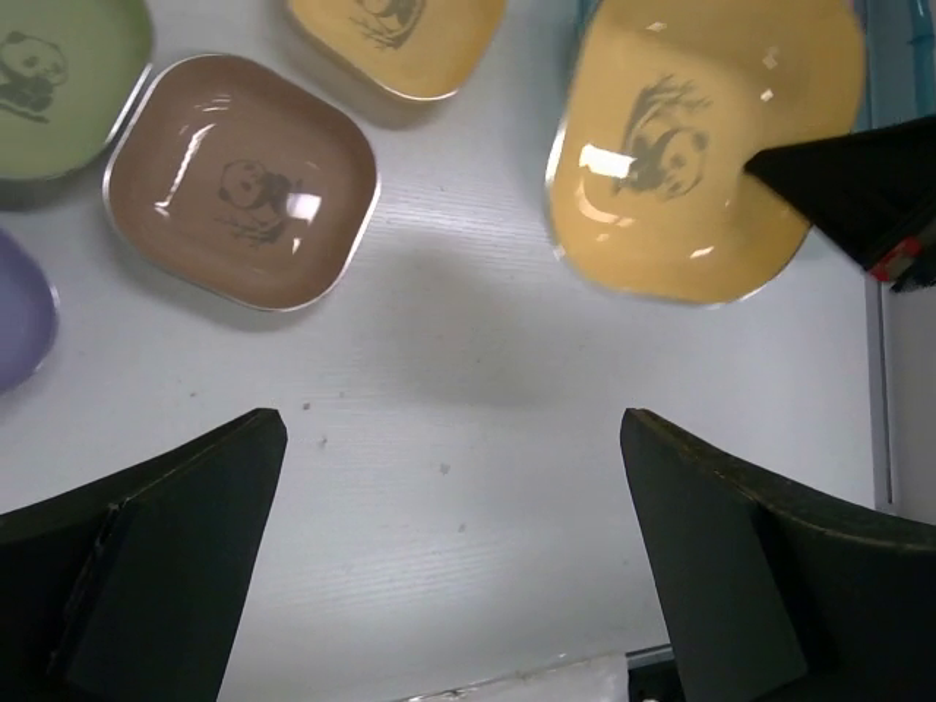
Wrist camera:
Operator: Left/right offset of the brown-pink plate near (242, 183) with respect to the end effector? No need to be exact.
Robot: 6 inches left.
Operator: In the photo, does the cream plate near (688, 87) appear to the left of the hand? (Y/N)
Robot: N.
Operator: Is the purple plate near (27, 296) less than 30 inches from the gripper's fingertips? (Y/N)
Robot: Y.
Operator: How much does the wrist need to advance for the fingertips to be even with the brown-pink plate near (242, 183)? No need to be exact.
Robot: 10 inches.
